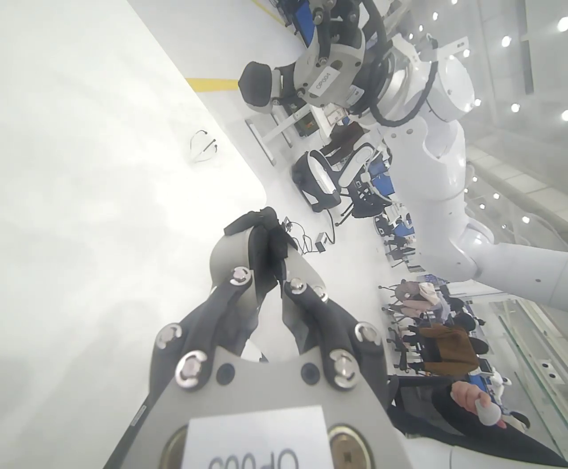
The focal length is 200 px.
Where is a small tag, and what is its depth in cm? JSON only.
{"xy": [285, 439], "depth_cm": 4.6}
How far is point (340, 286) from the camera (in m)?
2.324
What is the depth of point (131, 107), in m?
0.308
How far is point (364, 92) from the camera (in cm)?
22.5
